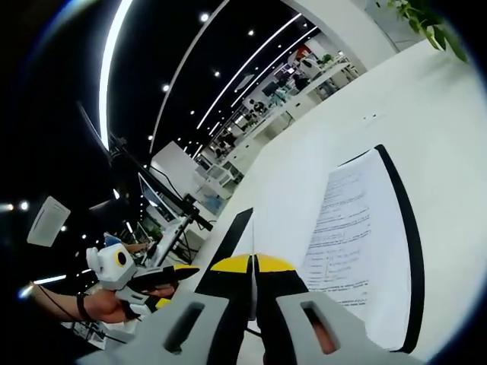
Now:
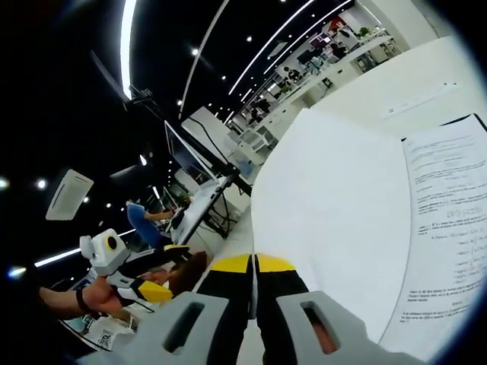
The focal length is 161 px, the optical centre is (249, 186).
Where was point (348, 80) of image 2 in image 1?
[306, 111]
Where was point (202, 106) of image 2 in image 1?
[171, 140]
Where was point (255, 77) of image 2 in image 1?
[222, 111]
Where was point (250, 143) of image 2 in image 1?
[217, 178]
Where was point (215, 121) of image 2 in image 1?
[184, 156]
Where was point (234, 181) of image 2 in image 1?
[195, 219]
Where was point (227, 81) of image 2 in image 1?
[195, 116]
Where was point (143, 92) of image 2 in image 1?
[119, 140]
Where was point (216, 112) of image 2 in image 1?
[185, 146]
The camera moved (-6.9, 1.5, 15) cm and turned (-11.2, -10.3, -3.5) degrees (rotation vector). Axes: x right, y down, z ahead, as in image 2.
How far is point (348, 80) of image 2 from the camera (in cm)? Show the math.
In image 1: (306, 111)
Lens distortion: too large to triangulate
Depth ≈ 144.0 cm
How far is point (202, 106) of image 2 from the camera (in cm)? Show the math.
In image 1: (171, 140)
Lens distortion: too large to triangulate
Depth ≈ 471.7 cm
